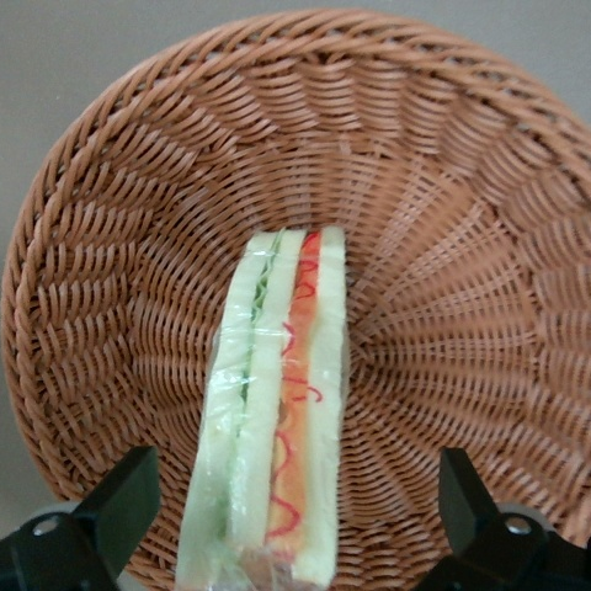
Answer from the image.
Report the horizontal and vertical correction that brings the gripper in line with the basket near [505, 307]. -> Right 9.7 centimetres; up 3.7 centimetres
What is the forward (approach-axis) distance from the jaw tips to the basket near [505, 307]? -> 8.3 centimetres
